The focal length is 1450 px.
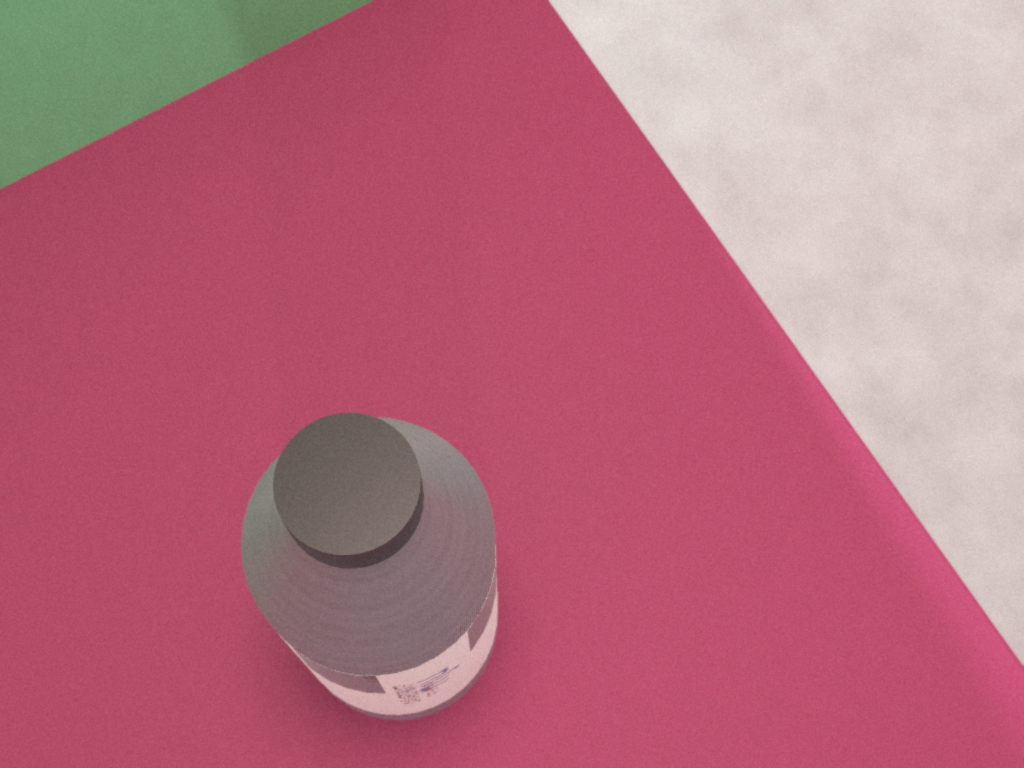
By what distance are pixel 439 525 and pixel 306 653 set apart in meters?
0.047

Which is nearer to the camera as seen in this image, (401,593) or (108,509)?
(401,593)

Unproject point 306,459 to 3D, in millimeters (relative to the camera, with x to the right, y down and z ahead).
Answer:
(-42, 15, 296)

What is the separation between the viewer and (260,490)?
0.339 metres

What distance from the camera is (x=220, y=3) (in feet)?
1.556

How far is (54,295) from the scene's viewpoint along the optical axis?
48.2 cm

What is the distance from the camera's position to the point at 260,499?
0.335 meters

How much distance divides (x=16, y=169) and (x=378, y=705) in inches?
8.88

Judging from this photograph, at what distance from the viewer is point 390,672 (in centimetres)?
34.5

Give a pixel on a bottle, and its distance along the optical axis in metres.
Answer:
(376, 563), 0.302 metres

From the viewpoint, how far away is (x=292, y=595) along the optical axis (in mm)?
322

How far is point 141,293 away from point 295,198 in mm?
61

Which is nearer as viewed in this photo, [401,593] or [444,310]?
[401,593]

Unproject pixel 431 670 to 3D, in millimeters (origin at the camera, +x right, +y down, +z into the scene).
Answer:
(-20, 71, 362)

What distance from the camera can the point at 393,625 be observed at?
0.323 meters

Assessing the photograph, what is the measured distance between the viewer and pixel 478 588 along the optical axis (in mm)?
335

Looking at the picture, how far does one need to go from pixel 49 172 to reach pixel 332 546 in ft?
0.861
